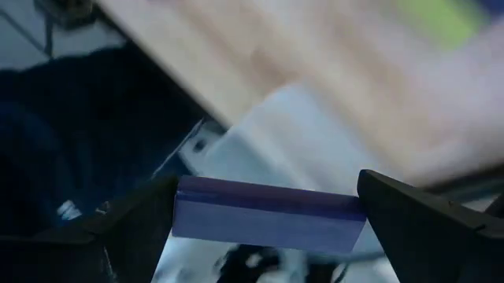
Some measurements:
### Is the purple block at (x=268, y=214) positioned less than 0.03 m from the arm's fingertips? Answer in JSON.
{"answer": true}

